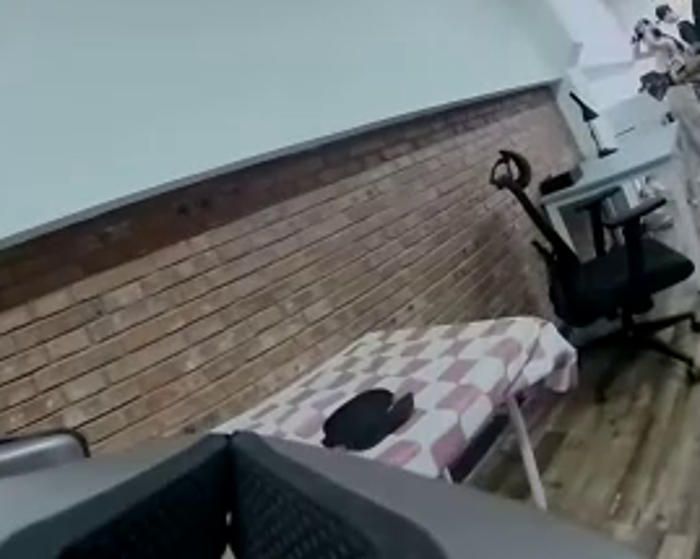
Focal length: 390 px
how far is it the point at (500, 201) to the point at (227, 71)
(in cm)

157.1 cm.

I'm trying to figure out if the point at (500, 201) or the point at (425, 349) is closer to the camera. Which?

The point at (425, 349).

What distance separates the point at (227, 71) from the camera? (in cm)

108.5 cm.

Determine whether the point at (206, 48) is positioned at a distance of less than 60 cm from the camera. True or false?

False.

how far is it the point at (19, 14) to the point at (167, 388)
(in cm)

116.8 cm.

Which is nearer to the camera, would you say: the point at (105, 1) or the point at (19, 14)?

The point at (19, 14).

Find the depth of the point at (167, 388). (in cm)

96.3 cm.

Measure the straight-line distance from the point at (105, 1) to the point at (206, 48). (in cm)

35.9 cm.

